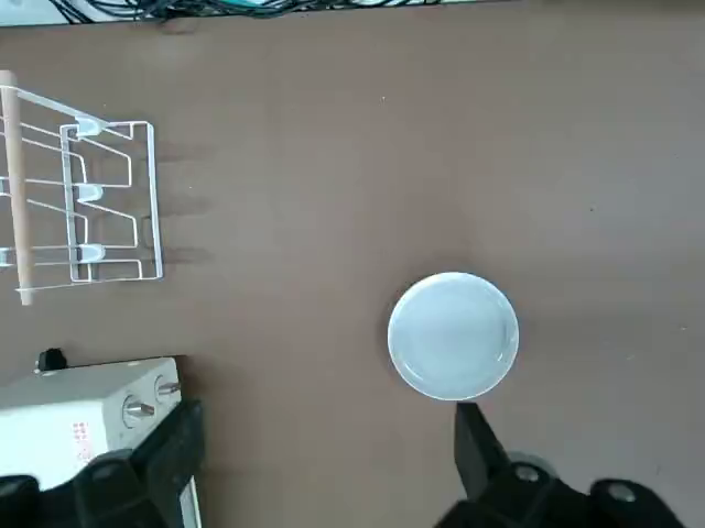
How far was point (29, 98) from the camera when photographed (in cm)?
47.9

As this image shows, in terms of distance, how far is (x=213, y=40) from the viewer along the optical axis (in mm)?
617

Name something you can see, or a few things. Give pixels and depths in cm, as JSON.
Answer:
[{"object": "larger grey dish", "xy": [453, 337], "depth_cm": 62.2}]

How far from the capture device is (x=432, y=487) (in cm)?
64.1

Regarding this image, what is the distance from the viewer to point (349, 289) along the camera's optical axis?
0.63 meters

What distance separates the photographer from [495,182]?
2.010ft

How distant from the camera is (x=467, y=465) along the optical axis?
12.2 cm

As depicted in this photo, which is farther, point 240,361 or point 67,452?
point 240,361

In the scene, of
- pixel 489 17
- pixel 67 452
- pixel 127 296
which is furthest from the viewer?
pixel 127 296

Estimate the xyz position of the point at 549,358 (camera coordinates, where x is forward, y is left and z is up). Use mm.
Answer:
(623, -285, -129)

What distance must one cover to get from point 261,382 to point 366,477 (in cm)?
21.5

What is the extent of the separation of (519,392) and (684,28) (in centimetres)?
56.1

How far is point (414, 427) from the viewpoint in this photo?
63.7cm

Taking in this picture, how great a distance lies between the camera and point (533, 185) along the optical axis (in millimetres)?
611

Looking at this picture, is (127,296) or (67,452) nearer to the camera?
(67,452)

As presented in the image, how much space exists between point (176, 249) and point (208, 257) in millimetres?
50

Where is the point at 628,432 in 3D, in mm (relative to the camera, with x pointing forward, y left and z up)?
(625, -404, -241)

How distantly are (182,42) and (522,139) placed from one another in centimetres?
51.3
